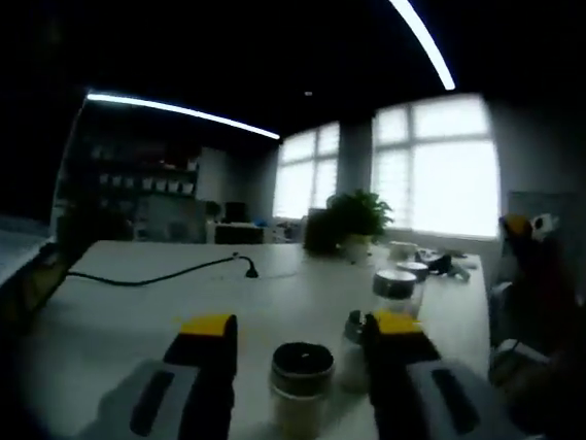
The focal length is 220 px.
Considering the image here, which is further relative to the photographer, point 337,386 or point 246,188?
point 246,188

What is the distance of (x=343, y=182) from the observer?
3.43m

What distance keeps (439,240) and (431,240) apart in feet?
0.36

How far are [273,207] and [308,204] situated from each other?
3.920ft

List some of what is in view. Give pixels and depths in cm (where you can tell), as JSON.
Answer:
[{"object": "white table", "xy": [132, 316], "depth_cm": 25.4}, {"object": "small seasoning bottle", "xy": [301, 384], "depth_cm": 10.9}, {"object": "black cable", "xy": [163, 276]}, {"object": "potted plant", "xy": [354, 220], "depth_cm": 109.9}]

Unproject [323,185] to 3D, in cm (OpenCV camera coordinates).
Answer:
(55.0, -60.9, 379.5)

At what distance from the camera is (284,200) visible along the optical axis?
184.47 inches

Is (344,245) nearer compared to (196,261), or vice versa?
(196,261)

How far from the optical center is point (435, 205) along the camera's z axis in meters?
2.20

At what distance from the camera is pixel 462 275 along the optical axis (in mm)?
661

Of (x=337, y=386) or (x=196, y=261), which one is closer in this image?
(x=337, y=386)

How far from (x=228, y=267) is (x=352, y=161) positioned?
3.07 metres

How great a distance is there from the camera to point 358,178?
10.447 ft

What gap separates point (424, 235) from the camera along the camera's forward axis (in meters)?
2.27

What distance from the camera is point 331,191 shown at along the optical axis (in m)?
3.65

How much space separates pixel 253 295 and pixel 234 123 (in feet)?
13.16

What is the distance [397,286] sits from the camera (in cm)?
22.5

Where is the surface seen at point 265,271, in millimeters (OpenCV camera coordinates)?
(-94, 172, 702)
